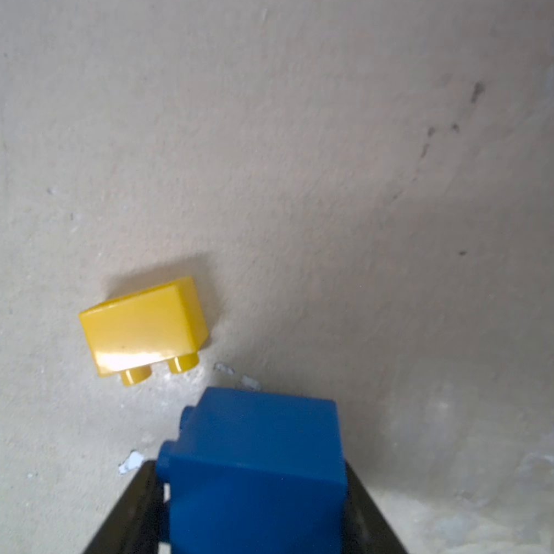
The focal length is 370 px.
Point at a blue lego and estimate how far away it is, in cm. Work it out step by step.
Pixel: (252, 467)
Endpoints: (169, 486), (343, 506)
Size in pixels = √((343 − 169)² + (506 − 486)²) = 175 px
Real size ≈ 3.7 cm
Depth = focal length × real size ÷ size in pixels = 370 × 3.7 ÷ 175 = 7.8 cm
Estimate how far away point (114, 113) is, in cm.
11.3
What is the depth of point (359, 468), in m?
0.119
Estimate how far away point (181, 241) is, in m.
0.116
